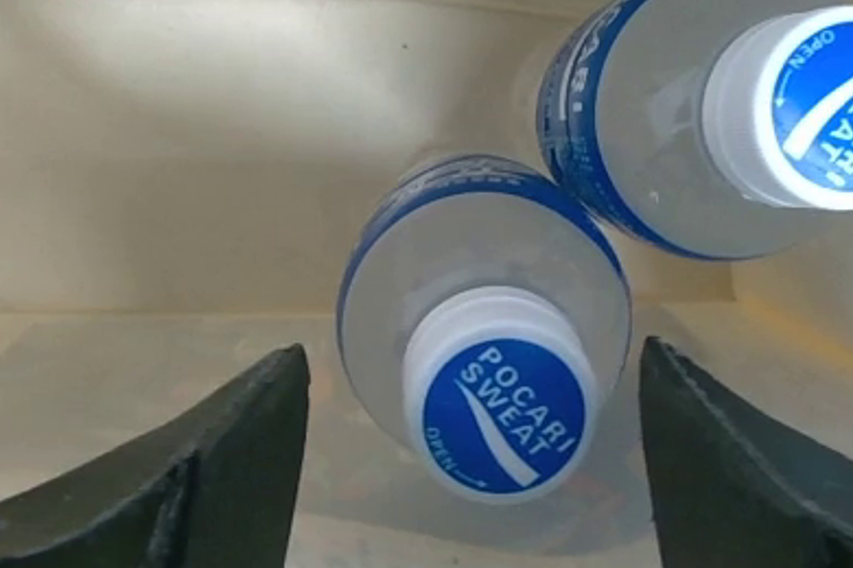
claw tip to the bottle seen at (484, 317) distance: 0.023 meters
